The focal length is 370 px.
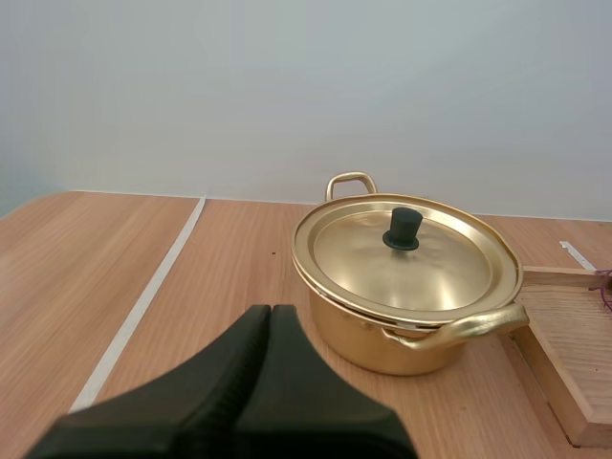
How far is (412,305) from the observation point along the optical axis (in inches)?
9.15

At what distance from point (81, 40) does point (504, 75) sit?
1.512 feet

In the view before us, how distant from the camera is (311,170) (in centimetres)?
47.1

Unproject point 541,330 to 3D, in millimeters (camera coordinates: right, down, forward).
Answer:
(188, 84, 303)

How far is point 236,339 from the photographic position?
0.092 m

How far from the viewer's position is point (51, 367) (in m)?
0.260

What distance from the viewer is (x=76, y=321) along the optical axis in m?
0.298

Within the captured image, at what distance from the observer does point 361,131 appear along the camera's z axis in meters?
0.442

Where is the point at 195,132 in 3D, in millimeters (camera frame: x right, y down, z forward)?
(-142, -116, 449)

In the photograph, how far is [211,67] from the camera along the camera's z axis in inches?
16.10

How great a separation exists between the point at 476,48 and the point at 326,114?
0.569ft

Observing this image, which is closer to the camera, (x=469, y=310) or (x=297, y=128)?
(x=469, y=310)

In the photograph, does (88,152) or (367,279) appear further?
(88,152)

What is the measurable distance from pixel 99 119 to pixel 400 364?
431 millimetres

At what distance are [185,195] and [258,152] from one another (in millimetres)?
119

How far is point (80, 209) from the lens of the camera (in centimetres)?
45.1

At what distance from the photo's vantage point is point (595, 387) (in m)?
0.258

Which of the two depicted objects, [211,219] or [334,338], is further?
[211,219]

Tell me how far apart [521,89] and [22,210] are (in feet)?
1.961

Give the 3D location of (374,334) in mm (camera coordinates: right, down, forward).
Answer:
(39, 67, 236)
